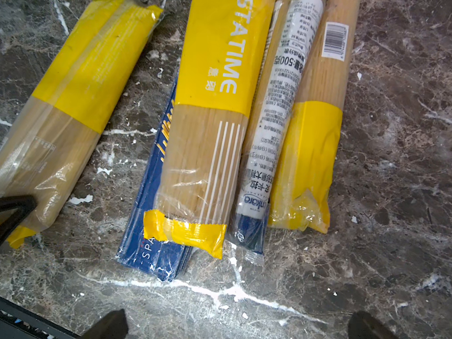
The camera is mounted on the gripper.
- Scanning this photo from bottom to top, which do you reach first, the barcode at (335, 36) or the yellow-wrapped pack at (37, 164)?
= the yellow-wrapped pack
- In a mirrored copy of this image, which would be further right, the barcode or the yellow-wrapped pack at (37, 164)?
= the yellow-wrapped pack
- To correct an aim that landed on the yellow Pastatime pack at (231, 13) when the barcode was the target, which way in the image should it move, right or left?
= right
